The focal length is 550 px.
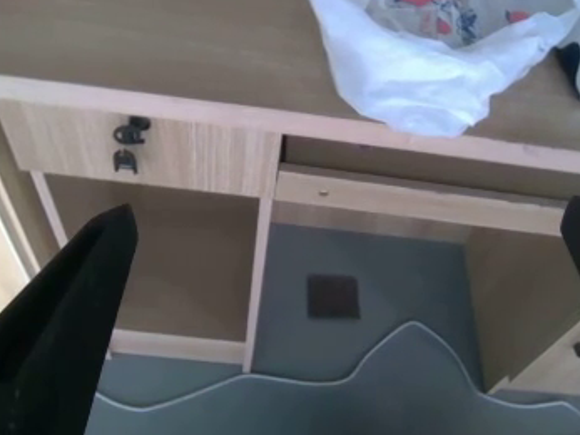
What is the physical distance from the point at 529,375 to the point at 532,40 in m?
0.712

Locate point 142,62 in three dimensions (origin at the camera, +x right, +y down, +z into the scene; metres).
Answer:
(-0.149, -0.154, 0.558)

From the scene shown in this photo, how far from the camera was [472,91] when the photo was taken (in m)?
0.513

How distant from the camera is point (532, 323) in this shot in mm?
982

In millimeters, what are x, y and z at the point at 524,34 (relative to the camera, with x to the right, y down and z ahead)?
(228, -178, 537)

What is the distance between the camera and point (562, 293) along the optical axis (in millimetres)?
902

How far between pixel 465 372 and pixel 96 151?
903mm

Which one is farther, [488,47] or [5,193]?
[5,193]

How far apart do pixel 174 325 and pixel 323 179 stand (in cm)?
51.7

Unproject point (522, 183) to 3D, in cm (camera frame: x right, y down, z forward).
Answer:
(28.3, -4.0, 66.3)

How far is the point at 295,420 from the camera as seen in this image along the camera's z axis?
1.048 m

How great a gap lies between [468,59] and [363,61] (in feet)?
0.317

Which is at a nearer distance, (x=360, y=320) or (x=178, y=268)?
(x=178, y=268)

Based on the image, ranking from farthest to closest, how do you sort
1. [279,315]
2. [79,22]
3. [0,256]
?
[279,315] → [0,256] → [79,22]

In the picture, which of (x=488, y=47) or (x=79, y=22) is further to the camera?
(x=79, y=22)

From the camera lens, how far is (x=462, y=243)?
135.6 cm

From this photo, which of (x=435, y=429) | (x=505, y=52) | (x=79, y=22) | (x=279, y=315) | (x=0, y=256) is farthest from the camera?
(x=279, y=315)

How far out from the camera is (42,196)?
0.694 m

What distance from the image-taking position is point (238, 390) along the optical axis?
1.071 metres

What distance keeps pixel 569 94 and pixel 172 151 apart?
1.474 ft

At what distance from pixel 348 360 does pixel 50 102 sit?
0.812 metres

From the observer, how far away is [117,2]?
0.616m

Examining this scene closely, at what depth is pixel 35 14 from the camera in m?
0.584
